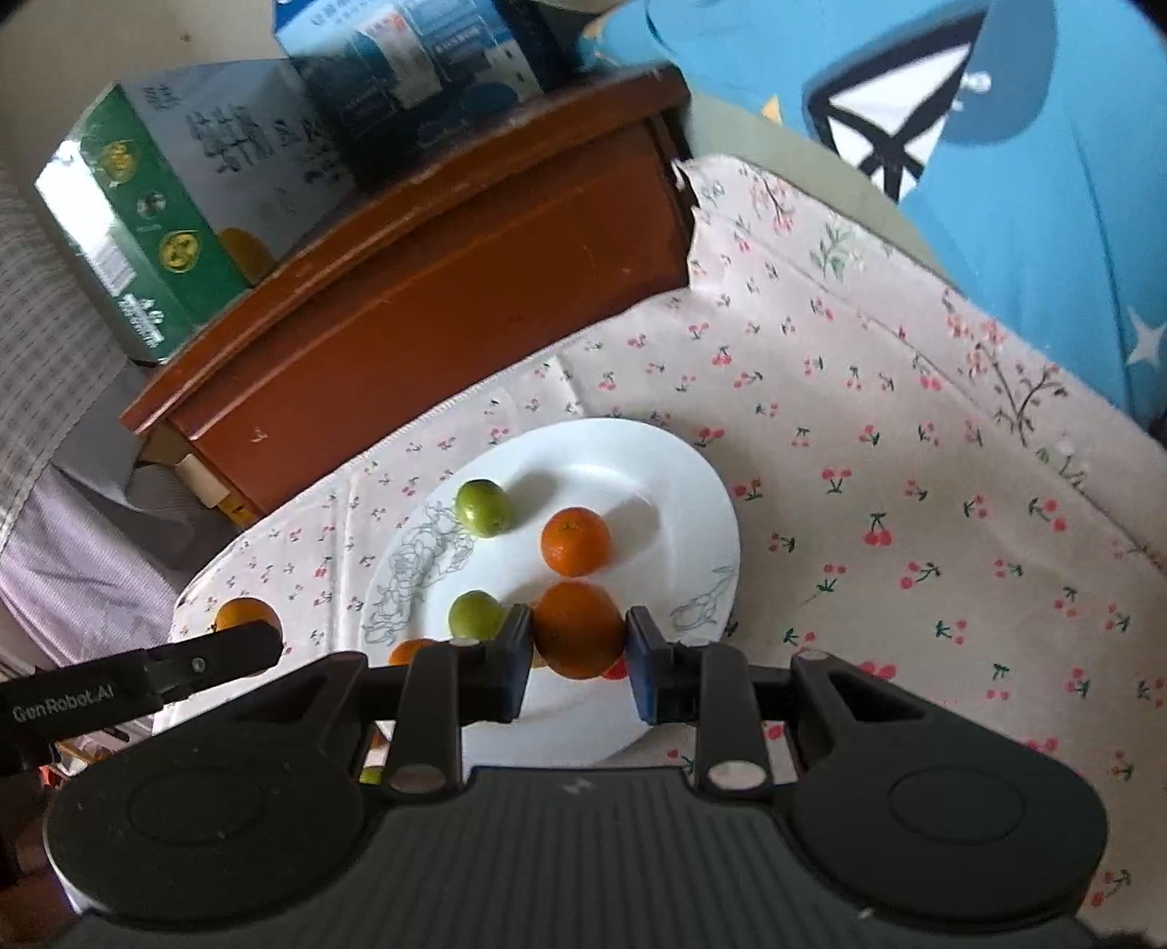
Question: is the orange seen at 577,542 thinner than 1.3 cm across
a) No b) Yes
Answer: a) No

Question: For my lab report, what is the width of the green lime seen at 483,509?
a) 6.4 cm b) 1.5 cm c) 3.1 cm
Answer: c) 3.1 cm

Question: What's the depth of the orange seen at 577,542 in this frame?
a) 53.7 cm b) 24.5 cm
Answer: b) 24.5 cm

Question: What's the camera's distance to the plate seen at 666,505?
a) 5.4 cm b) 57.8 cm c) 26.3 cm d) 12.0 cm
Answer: c) 26.3 cm

